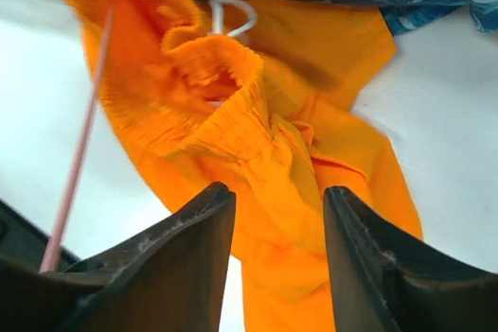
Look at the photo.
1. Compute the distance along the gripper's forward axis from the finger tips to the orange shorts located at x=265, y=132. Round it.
Roughly 0.12 metres
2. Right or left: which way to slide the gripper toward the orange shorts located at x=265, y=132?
Left
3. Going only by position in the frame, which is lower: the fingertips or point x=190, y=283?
Point x=190, y=283
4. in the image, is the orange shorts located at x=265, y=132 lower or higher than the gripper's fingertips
Higher
